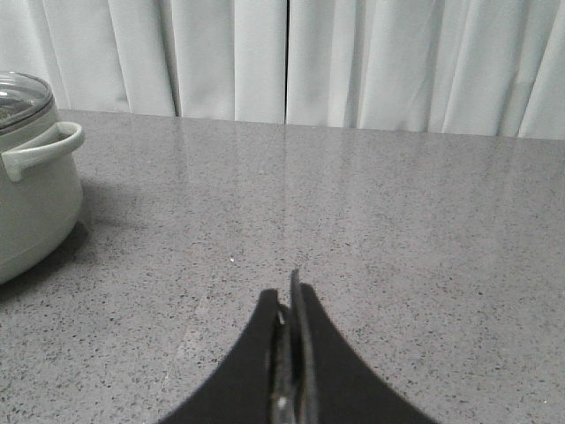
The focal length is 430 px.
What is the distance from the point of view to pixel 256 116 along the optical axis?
2.539 ft

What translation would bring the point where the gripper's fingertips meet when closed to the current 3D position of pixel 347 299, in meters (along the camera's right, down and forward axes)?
(0.055, 0.051, 0.254)

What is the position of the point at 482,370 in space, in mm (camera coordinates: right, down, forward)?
(143, 119, 309)

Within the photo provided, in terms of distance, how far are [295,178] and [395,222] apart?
0.15m

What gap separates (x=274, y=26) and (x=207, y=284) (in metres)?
0.47

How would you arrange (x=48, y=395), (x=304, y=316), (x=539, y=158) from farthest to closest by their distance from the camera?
(x=539, y=158) > (x=48, y=395) > (x=304, y=316)

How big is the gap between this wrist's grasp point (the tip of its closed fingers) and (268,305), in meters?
0.02

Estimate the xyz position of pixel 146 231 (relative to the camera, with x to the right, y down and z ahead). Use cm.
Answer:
(-13.9, 3.1, 45.7)

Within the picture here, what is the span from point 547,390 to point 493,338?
50 millimetres

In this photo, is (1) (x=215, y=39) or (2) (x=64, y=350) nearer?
(2) (x=64, y=350)

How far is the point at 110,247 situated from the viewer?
430 millimetres

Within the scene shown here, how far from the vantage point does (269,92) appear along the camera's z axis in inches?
29.43

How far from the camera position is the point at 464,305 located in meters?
0.37

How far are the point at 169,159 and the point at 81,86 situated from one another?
29.7cm

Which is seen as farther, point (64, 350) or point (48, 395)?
point (64, 350)

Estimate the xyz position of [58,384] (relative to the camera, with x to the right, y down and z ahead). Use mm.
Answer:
(-148, 122, 293)

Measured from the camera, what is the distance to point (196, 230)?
0.46 m

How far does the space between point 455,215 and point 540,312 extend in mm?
157

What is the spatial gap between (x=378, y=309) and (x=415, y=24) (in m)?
0.48

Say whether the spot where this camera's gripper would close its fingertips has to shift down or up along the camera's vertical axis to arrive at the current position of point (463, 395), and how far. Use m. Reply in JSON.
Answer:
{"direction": "down", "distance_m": 0.096}

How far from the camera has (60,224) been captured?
39.5 cm

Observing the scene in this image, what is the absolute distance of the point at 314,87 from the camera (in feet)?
2.41

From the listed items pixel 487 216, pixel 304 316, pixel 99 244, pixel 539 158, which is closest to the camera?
pixel 304 316

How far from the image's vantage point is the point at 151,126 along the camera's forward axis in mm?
741

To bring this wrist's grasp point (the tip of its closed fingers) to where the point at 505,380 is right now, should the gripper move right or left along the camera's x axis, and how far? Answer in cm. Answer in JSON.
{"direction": "right", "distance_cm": 15.2}

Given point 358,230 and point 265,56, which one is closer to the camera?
point 358,230

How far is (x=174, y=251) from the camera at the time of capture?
0.43 meters
